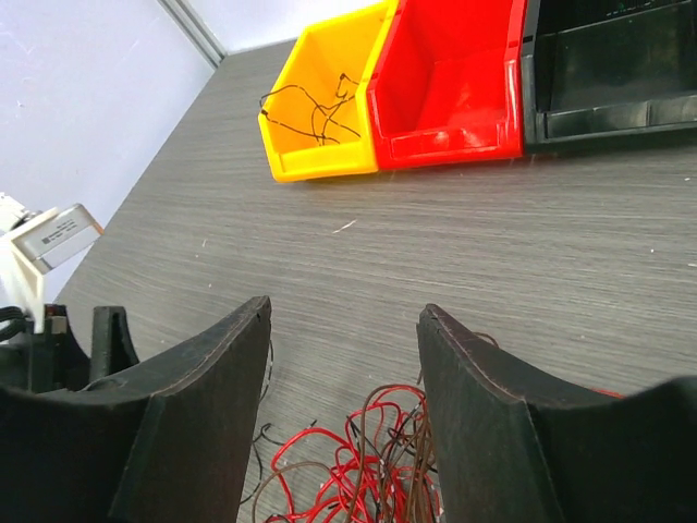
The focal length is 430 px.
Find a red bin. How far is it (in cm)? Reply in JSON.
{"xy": [443, 87], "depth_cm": 42.6}
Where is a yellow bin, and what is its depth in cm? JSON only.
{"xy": [313, 117], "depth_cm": 46.4}
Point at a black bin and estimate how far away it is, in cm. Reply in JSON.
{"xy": [608, 65], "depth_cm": 34.5}
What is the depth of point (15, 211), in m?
0.243
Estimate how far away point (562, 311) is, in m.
0.267
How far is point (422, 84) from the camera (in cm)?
42.4
